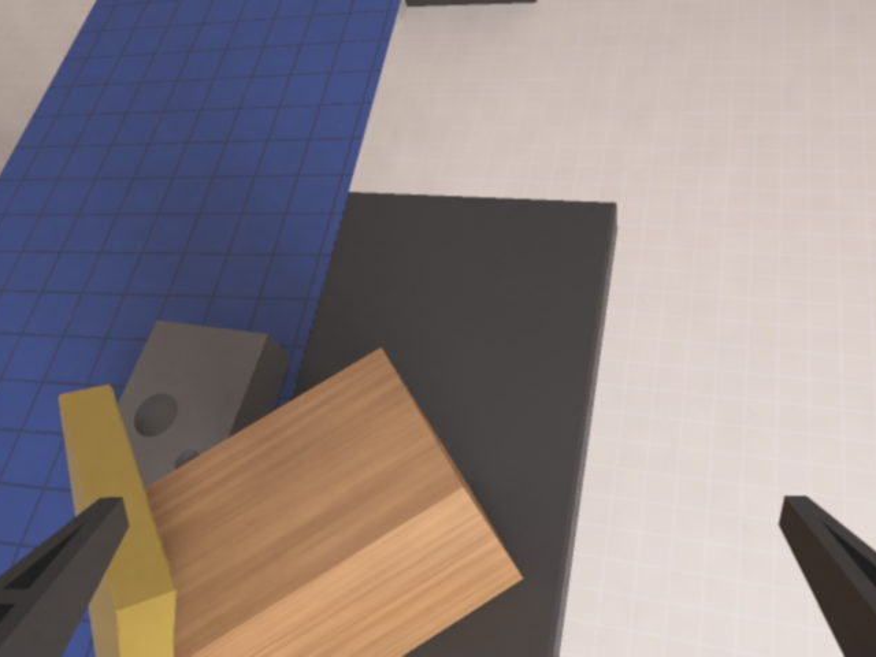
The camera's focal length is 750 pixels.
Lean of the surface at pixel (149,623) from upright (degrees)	0°
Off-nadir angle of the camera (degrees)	32°
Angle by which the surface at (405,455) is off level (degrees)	0°
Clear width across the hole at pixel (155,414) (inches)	0.9 inches
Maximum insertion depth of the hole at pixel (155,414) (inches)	0.3 inches
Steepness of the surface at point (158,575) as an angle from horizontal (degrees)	32°
